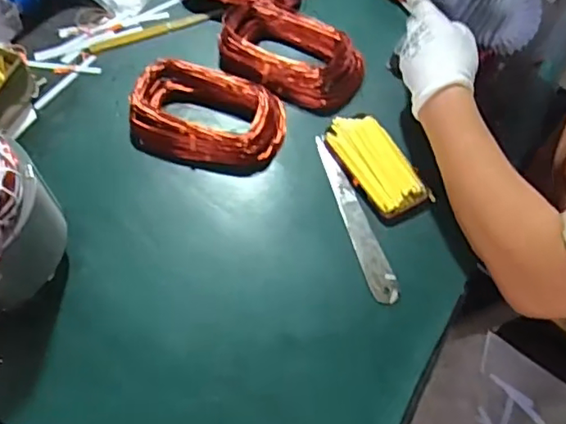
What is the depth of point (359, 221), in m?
0.679
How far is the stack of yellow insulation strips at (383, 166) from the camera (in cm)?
70.8
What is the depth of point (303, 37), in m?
0.757
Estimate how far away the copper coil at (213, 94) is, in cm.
71.0
